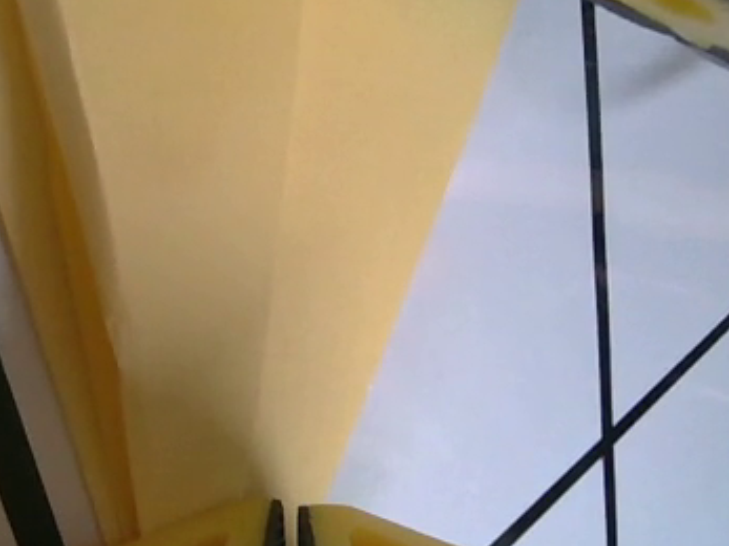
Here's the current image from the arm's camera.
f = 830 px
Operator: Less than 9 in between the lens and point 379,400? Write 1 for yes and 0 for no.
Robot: 1
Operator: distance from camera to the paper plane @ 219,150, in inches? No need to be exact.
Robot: approx. 3 in
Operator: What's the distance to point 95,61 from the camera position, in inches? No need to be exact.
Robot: approx. 3 in
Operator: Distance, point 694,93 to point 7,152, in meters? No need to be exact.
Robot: approx. 0.13 m
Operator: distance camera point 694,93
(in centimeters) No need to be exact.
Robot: approx. 16 cm
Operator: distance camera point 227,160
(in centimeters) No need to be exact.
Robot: approx. 8 cm
